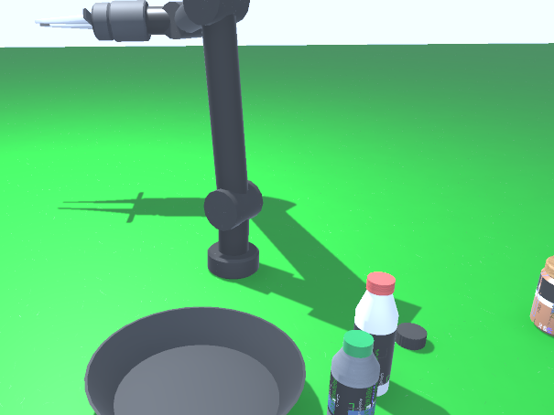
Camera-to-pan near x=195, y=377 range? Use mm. 632
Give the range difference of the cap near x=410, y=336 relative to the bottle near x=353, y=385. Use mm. 168
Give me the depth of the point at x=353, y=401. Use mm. 550
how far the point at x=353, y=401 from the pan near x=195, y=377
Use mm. 192
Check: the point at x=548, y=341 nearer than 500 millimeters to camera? nope
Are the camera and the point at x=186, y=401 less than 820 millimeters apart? yep
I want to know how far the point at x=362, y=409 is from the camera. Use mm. 555
